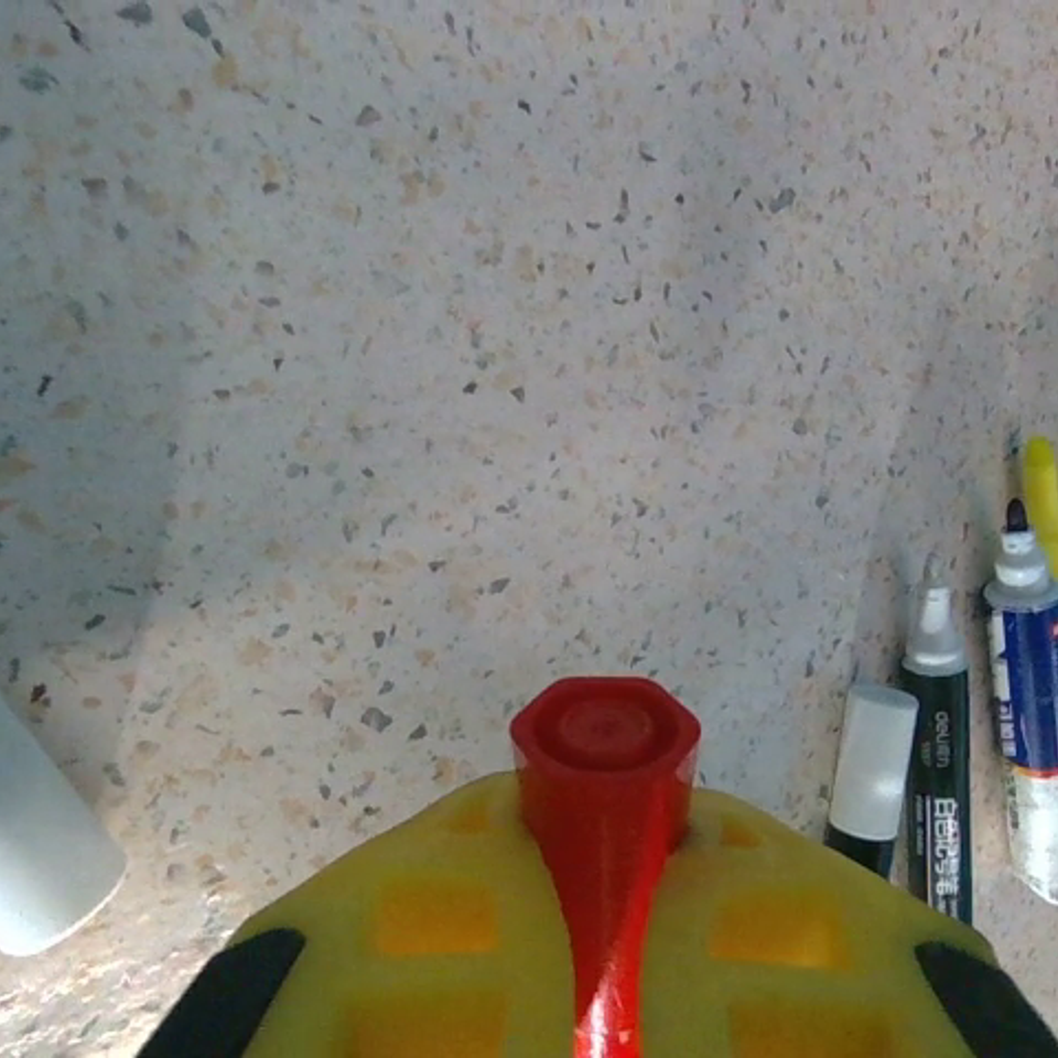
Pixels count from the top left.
(1) If the aim is to nudge the red cap at 607,743 so it ends up nearer the white cap at 876,739, should the gripper contact the red cap at 607,743 on its right or left side from the camera's perspective?
Solution: Left
(2) If this photo were mirrored by mistake, on which side of the white cap at 876,739 would the red cap at 607,743 appear, right or left?
Solution: Right
